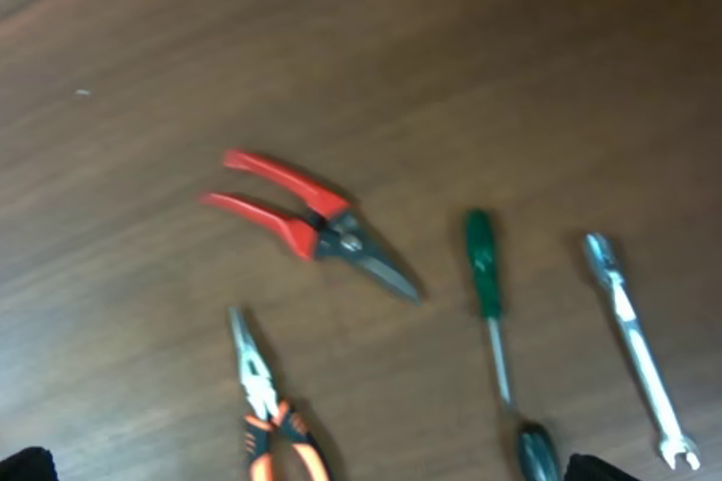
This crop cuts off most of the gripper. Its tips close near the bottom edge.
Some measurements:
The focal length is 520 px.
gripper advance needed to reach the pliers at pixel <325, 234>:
27.3 cm
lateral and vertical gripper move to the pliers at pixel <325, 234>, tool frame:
1.0 cm right; 4.6 cm down
